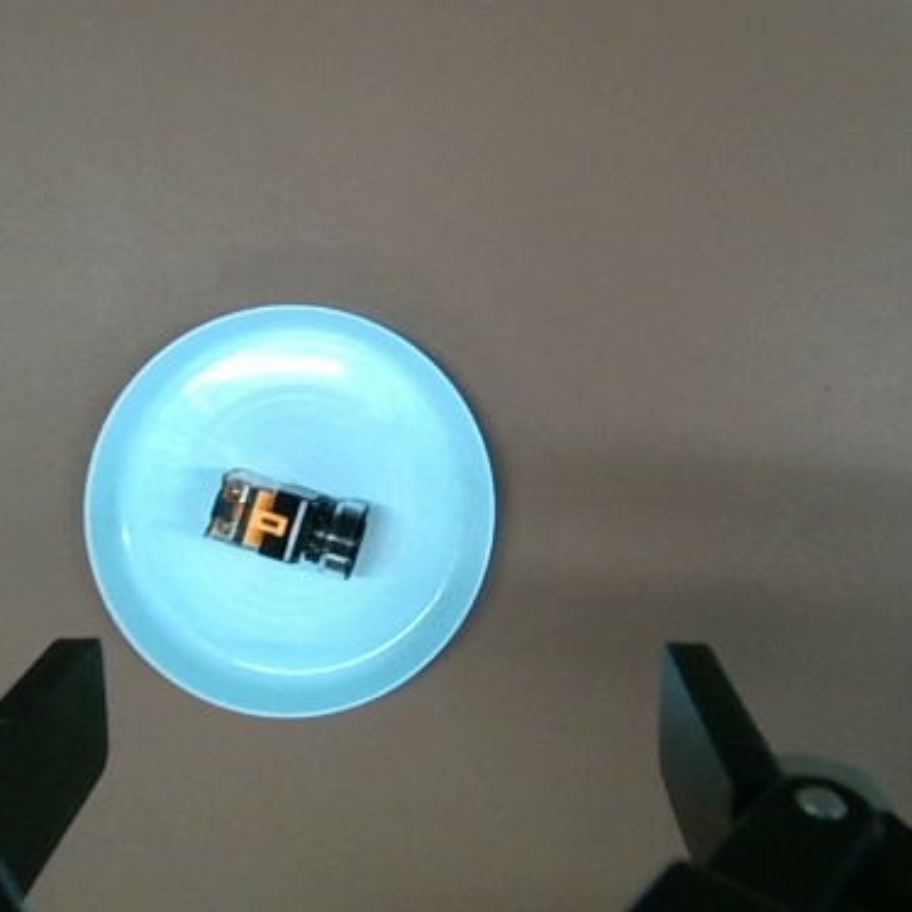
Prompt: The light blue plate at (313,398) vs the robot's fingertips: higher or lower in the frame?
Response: higher

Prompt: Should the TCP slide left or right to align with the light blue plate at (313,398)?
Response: left

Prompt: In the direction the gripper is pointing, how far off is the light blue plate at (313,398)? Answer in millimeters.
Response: 280 millimeters

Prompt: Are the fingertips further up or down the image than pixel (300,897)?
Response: up

